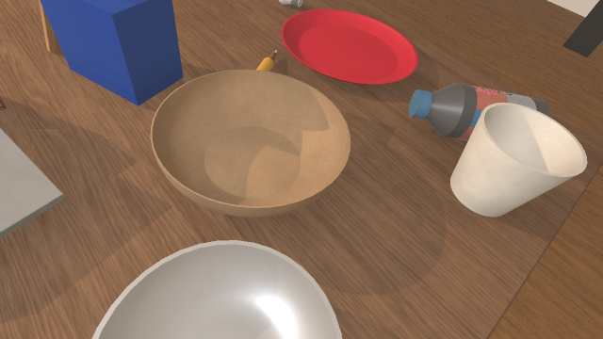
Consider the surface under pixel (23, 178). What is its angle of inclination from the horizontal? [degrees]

About 32°

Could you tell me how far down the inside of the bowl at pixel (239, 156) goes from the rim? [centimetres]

About 4cm

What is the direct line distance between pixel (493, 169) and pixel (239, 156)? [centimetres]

About 22cm

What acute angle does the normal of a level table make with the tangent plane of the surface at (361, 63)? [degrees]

About 90°

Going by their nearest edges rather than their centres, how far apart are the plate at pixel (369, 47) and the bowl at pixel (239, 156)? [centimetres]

About 8cm

